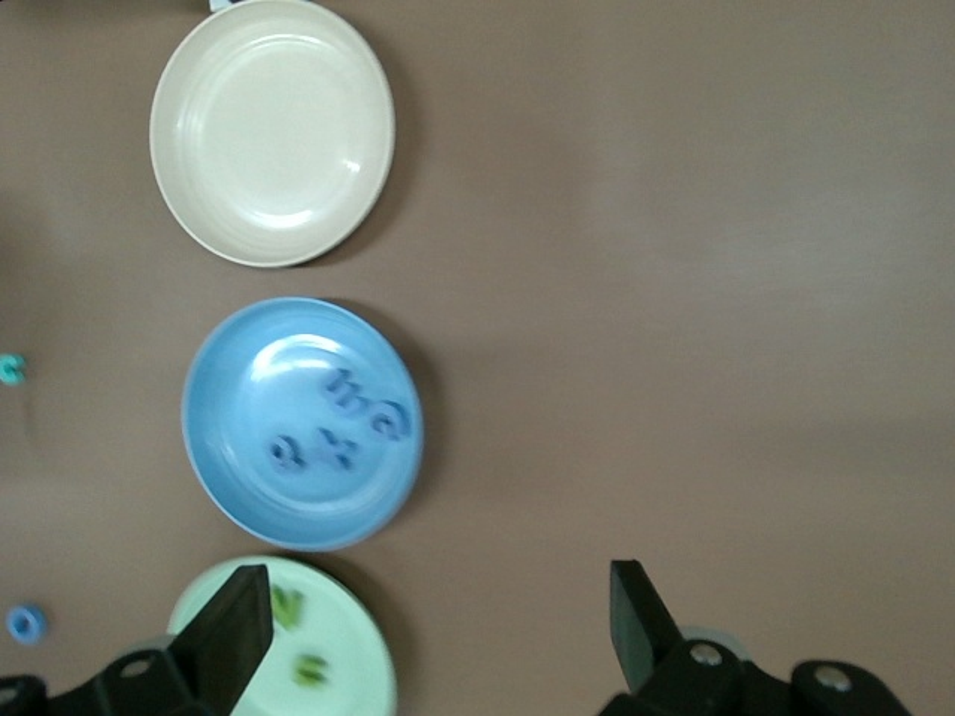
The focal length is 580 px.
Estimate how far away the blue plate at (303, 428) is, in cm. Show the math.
Physical size ≈ 19.9 cm
Opposite edges: (245, 308), (360, 539)
Size in the image = √((360 − 245)² + (539 − 308)²) = 258 px
Distance = focal length × physical size ÷ size in the image = 580 × 19.9 ÷ 258 = 44.7 cm
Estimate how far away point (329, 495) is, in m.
0.463
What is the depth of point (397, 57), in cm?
43.0
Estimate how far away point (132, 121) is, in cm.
47.6
